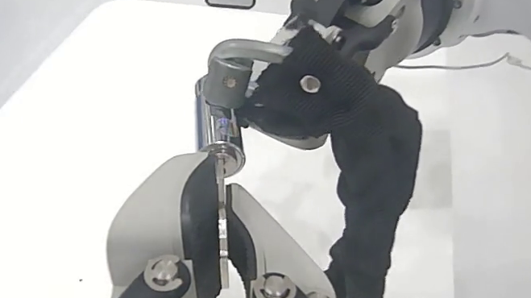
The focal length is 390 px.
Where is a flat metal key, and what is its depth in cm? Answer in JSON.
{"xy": [222, 218], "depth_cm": 11.6}
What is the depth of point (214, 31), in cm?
59.7
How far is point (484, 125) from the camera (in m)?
1.478
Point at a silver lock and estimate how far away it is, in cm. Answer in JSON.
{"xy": [225, 97], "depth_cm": 15.0}
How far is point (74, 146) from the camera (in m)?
0.479
